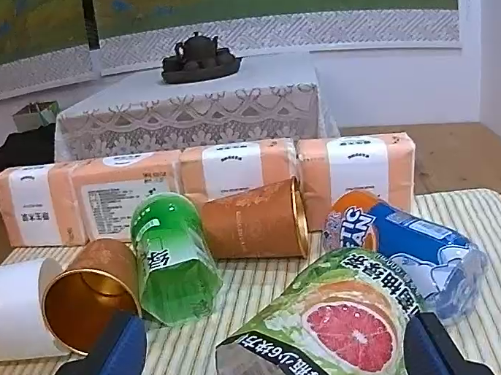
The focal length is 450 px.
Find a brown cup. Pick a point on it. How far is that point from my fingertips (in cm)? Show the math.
Where the fingertips would meet: pixel (277, 322), depth ≈ 12.9 cm
Brown cup: pixel (261, 222), depth ≈ 38.3 cm
Ahead = object depth - fingertip depth = 38.3 - 12.9 = 25.4 cm
Right of the fingertips ≈ -1.2 cm
Down from the fingertips ≈ -1.6 cm
Straight-line distance = √(ahead² + right² + down²) = √(25.4² + (-1.2)² + (-1.6)²) = 25.5 cm
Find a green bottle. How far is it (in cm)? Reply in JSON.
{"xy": [180, 278], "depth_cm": 32.0}
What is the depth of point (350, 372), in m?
0.20
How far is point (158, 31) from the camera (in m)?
1.70
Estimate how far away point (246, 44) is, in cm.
172.0
